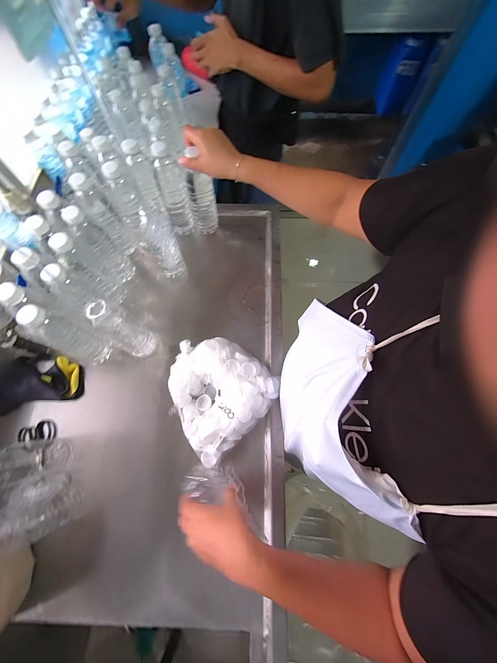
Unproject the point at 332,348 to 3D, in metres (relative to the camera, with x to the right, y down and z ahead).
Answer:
(0.105, 0.021, 0.307)

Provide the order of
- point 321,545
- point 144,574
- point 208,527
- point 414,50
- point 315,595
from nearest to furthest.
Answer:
point 315,595, point 208,527, point 144,574, point 321,545, point 414,50

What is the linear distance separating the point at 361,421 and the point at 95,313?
38.4 centimetres

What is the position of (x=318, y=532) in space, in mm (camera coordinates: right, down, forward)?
(289, 824, 1009)

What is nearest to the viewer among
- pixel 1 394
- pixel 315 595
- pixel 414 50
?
pixel 315 595

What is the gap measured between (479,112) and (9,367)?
2.040 meters

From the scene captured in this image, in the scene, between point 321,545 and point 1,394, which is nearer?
point 1,394

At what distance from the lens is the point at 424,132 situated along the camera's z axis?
1.311 m

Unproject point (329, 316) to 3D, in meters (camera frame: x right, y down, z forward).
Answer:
(0.105, -0.019, 0.318)

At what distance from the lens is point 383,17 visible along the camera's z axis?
3.015ft

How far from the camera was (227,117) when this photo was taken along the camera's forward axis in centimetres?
81.6

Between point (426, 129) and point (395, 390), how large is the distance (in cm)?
175.5

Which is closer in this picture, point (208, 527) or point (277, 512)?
point (208, 527)

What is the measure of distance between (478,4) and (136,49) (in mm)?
1288

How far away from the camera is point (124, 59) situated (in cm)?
68.4

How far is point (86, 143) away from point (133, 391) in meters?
0.567

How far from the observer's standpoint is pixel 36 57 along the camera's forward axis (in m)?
0.613

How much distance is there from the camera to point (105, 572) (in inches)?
16.87

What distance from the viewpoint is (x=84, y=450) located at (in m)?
0.490

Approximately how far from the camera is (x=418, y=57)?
1.622 meters

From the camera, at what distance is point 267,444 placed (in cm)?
49.3

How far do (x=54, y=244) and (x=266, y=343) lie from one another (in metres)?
0.431

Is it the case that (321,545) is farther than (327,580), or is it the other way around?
(321,545)
